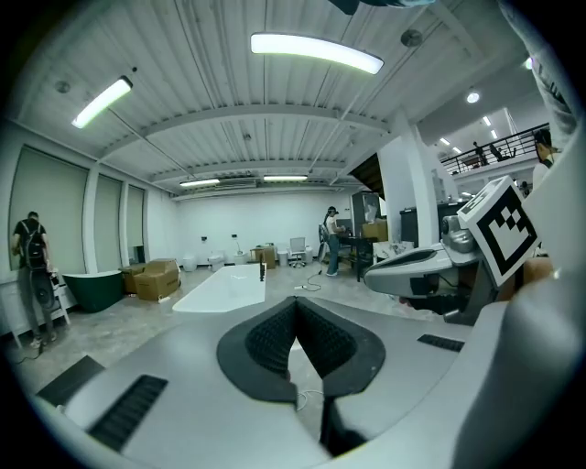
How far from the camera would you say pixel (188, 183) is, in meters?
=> 3.213
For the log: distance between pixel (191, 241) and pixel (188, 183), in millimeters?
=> 2244
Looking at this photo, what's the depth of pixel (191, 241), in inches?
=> 174.2
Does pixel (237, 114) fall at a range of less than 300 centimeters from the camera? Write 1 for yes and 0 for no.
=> 1
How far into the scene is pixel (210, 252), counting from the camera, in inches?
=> 179.1
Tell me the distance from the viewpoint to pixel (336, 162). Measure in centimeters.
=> 361.5
